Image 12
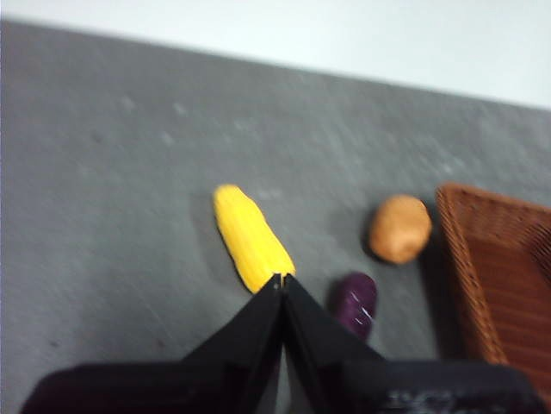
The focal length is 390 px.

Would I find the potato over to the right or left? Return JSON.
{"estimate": "right"}
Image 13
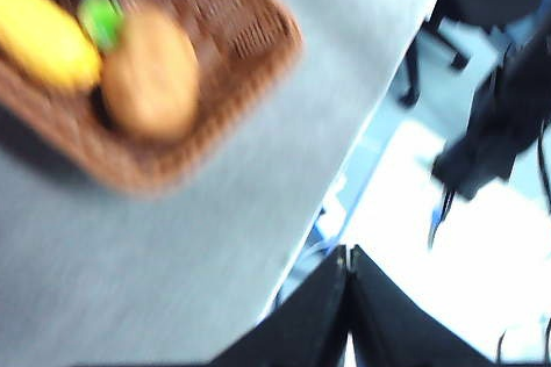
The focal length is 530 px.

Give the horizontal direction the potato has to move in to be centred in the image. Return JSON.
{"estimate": "right"}
